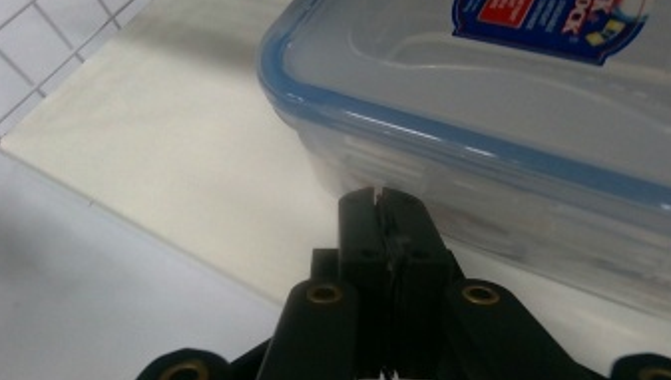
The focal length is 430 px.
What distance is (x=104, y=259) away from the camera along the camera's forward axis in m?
0.16

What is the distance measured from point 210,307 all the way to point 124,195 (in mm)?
53

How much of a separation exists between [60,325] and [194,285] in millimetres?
48

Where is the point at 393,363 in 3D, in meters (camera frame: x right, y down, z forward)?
(0.011, 0.032, 0.080)

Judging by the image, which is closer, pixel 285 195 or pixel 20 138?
pixel 285 195

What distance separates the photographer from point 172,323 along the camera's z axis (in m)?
0.14

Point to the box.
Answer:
(550, 118)

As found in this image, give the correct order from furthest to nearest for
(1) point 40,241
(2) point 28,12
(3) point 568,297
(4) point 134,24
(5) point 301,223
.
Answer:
(2) point 28,12, (4) point 134,24, (1) point 40,241, (5) point 301,223, (3) point 568,297

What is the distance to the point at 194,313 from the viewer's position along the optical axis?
141 mm

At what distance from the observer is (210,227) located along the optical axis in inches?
5.63

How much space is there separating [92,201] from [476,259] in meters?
0.14

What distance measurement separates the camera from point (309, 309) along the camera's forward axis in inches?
2.65

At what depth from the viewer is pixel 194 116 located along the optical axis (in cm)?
17.3

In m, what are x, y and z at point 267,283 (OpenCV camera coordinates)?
(-0.020, 0.028, 0.129)

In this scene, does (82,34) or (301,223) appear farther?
(82,34)

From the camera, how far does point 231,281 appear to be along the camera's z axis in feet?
0.48

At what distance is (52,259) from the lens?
0.16 m

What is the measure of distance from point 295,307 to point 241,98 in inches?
4.88
